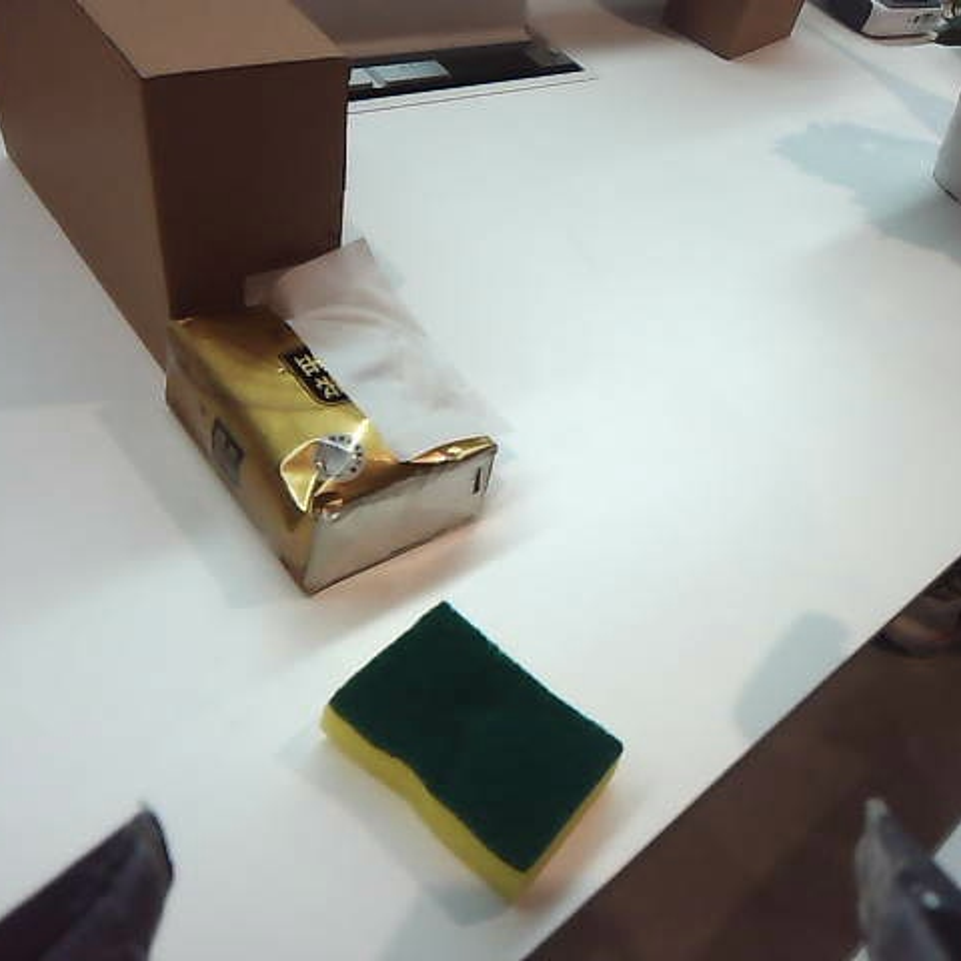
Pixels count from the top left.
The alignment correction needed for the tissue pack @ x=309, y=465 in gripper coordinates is 12 centimetres to the left and 10 centimetres down.
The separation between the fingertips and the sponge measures 27 centimetres.
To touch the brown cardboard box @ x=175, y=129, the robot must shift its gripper 17 centimetres to the left, 3 centimetres up and 33 centimetres forward.
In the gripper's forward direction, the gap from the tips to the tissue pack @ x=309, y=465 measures 28 centimetres.
